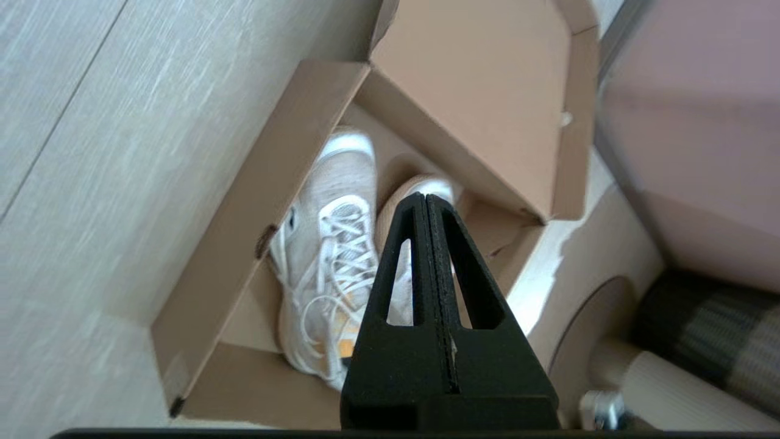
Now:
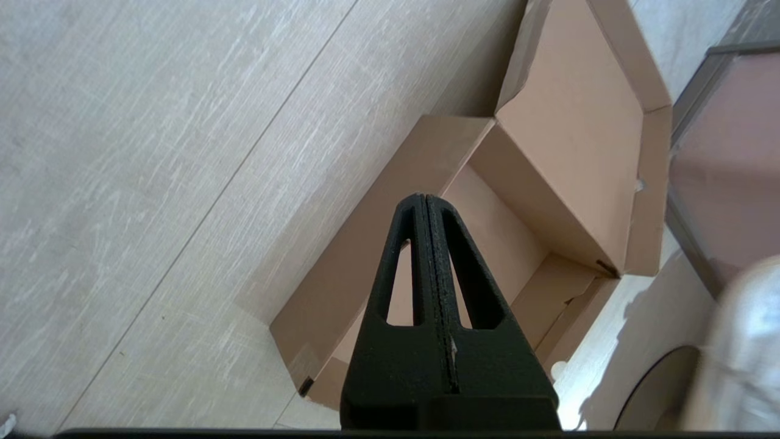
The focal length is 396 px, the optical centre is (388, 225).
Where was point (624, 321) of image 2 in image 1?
[559, 259]
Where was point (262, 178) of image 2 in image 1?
[103, 125]
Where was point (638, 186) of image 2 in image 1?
[566, 120]
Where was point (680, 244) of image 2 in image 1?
[614, 176]
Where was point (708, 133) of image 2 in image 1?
[641, 57]
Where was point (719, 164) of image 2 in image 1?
[651, 91]
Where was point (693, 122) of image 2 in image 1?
[627, 46]
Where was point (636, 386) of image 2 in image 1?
[572, 320]
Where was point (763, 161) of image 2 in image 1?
[693, 85]
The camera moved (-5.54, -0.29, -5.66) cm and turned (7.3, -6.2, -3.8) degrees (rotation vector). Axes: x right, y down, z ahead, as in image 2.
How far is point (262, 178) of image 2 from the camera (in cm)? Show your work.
In image 1: (103, 125)
Lens distortion: small
Without the rotation = (103, 125) rotated by (-7.3, 6.2, 3.8) degrees = (174, 167)
Shift in x = 174 − 262 = -88 px
Pixels from centre = 174 − 388 = -214 px
Depth = (focal length × move right − pixels from centre × move ahead) / shift = (396 × (-5.54) − (-214) × (-5.66)) / (-88) = (-2193.84 − 1211.24) / (-88) = -3405.08 / (-88) = 38.7 cm
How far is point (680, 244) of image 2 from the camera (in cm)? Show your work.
In image 1: (614, 176)
Lens distortion: small
Without the rotation = (614, 176) rotated by (-7.3, 6.2, 3.8) degrees = (675, 243)
Shift in x = 675 − 680 = -5 px, too small to triangulate
Depth by eye ≈ 73.6 cm
